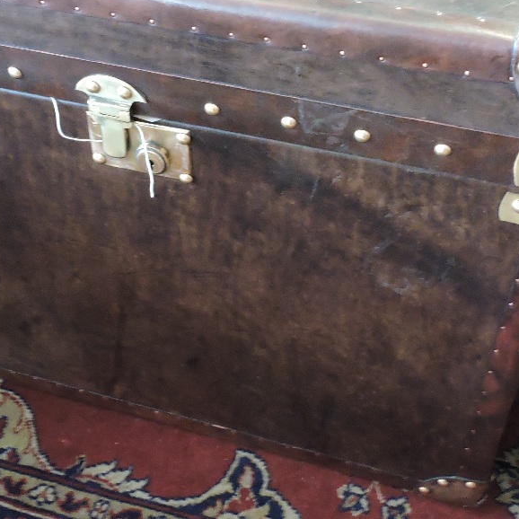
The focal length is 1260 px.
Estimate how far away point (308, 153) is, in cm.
96.0
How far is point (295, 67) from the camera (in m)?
0.921
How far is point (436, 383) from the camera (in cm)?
105.2
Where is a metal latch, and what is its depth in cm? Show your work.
Location: (132, 131)
Edge pixels: (76, 84), (190, 181)
Span in the image = sqrt((190 - 76)^2 + (181 - 84)^2) = 150 px
Real span: about 11.8 cm
Depth = focal length * real span / span in the image = 1260 * 11.8 / 150 = 99.1 cm
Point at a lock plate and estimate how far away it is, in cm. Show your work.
Location: (153, 139)
Edge pixels: (90, 136), (190, 158)
Span in the image = sqrt((190 - 90)^2 + (158 - 136)^2) = 102 px
Real span: about 8.2 cm
Depth = focal length * real span / span in the image = 1260 * 8.2 / 102 = 101.3 cm
